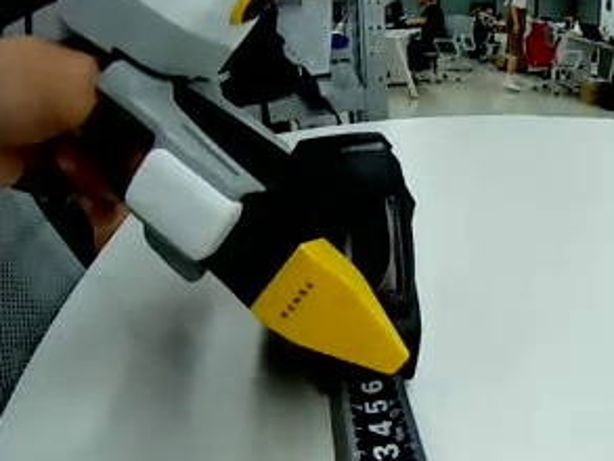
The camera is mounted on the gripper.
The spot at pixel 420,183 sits 0.343 metres from the camera.
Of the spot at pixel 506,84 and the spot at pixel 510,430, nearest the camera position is the spot at pixel 510,430.
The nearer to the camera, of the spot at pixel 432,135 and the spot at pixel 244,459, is the spot at pixel 244,459.
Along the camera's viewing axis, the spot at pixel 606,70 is 3.704 metres out.
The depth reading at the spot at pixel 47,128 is 0.131 metres.
